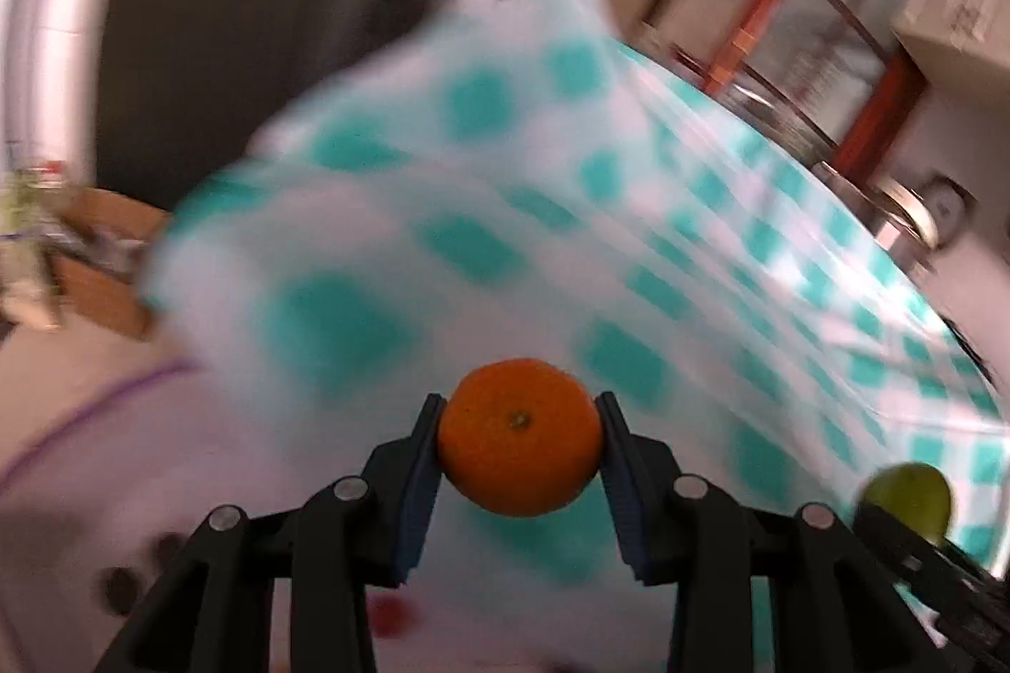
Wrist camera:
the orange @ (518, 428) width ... 3.9cm.
